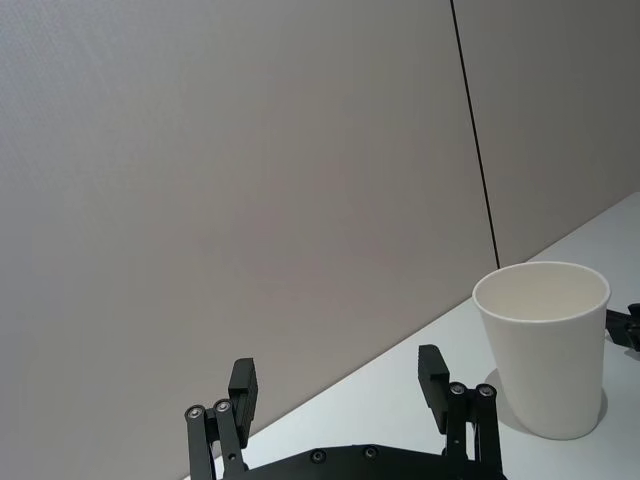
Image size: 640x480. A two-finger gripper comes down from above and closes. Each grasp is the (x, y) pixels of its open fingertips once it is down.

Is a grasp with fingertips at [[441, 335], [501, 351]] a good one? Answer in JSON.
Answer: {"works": false, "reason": "finger_hits_object"}

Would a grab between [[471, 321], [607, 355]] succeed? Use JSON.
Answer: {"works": true}

